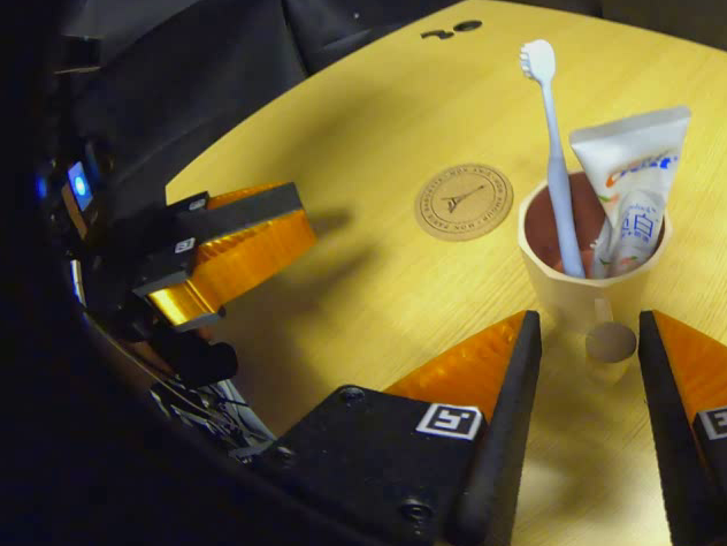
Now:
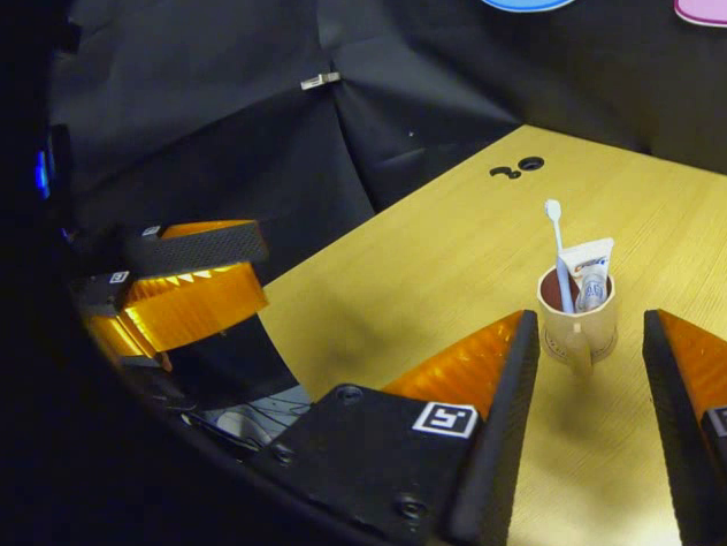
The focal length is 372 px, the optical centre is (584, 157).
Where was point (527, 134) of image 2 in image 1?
[472, 3]
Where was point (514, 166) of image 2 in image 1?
[449, 29]
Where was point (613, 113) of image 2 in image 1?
out of view
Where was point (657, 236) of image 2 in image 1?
[585, 93]
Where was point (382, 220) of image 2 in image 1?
[303, 95]
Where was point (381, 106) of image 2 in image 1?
out of view
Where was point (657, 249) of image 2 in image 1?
[582, 105]
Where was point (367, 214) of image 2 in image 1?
hidden
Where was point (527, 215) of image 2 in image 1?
[444, 76]
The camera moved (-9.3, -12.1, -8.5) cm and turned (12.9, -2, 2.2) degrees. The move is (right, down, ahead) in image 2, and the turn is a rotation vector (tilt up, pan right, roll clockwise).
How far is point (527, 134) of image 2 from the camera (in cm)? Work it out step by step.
Match in image 1: (472, 3)
Lens distortion: too large to triangulate
Estimated depth ≈ 90.5 cm
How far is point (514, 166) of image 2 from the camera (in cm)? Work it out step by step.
Match in image 1: (449, 29)
Lens distortion: too large to triangulate
Estimated depth ≈ 76.8 cm
